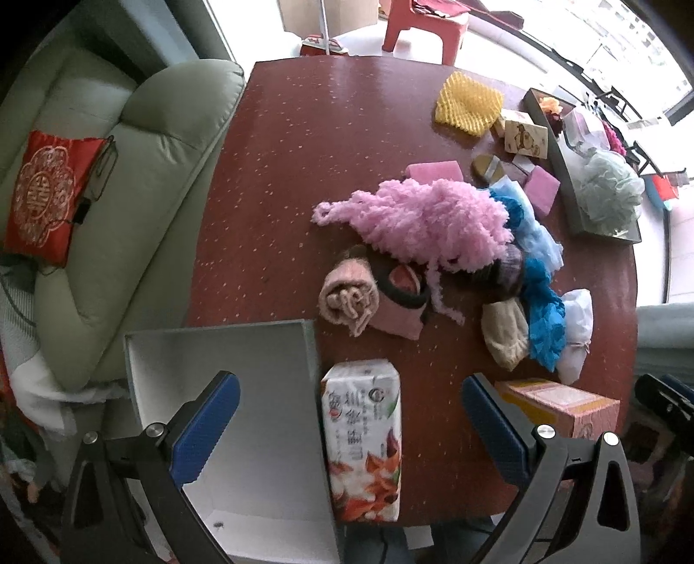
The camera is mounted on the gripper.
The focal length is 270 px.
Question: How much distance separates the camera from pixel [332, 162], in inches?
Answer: approximately 12.3 in

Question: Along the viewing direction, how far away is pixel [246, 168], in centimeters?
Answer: approximately 31.5 cm

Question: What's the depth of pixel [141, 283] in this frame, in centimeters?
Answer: approximately 52.3 cm

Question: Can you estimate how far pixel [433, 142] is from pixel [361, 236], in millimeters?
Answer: approximately 183 mm

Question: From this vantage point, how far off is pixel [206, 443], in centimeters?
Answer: approximately 7.5 cm

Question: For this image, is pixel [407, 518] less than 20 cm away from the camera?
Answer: no

